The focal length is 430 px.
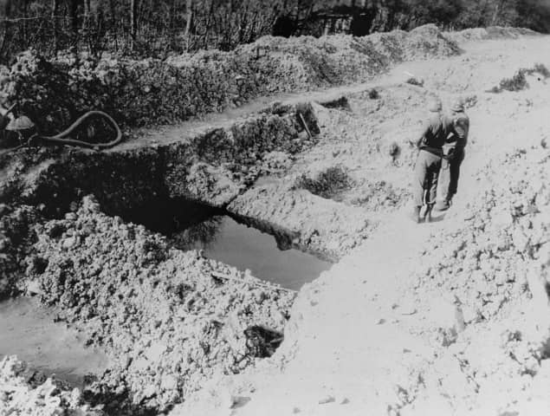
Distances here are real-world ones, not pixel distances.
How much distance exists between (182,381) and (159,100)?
7.50 meters

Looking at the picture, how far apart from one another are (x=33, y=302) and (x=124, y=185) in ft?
10.0

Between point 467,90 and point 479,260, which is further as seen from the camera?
point 467,90

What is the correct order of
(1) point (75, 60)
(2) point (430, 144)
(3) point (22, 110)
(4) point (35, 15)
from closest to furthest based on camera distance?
(2) point (430, 144)
(3) point (22, 110)
(1) point (75, 60)
(4) point (35, 15)

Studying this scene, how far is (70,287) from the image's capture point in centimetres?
657

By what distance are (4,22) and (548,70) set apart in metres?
16.3

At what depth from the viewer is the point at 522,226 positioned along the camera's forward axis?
19.1ft

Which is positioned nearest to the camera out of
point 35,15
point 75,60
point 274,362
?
point 274,362

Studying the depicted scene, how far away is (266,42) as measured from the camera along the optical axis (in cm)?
1483

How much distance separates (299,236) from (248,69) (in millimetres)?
6614

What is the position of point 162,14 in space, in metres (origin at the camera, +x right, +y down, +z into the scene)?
(-4.00, -6.89, 15.42)

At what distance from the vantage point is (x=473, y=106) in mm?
11234

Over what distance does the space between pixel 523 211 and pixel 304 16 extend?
1708 centimetres

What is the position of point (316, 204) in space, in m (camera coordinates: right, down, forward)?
(0.84, -0.08, 8.80)

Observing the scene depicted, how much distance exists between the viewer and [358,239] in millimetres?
7988

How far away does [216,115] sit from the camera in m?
11.6

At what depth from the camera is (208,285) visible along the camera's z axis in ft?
20.9

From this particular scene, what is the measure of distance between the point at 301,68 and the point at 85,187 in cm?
842

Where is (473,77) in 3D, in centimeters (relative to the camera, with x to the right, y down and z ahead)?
(690, -454, 1509)

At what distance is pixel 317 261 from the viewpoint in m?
8.19

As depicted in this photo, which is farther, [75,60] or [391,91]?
[391,91]

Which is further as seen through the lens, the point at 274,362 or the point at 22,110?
the point at 22,110

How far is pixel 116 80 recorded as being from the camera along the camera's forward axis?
33.4ft
